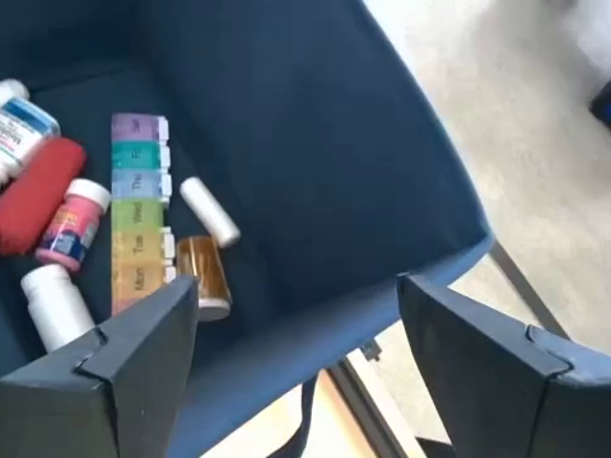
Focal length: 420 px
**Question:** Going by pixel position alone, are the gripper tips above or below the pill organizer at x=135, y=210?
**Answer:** below

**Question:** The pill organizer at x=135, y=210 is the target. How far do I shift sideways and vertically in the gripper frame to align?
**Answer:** left 0.137 m; down 0.066 m

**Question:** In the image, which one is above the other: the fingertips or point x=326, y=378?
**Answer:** the fingertips

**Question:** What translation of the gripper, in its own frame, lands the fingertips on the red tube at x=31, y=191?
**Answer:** left 0.221 m; down 0.042 m; forward 0.252 m

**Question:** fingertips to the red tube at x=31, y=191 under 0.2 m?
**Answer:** nope

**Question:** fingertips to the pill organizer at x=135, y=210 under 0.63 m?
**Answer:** yep

